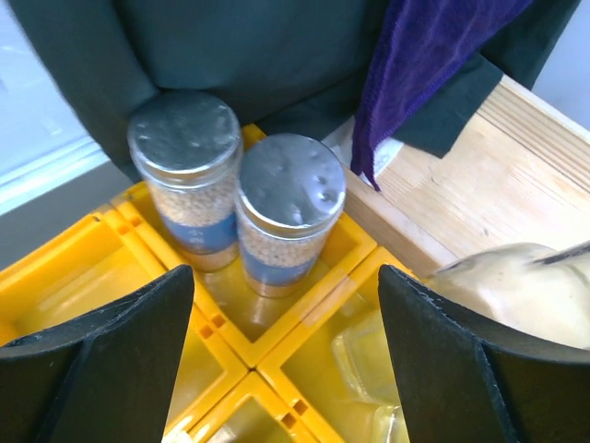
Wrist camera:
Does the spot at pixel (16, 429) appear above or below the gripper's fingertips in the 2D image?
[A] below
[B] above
[A]
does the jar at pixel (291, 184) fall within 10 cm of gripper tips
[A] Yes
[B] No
[A]
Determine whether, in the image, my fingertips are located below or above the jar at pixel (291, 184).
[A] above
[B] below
[B]
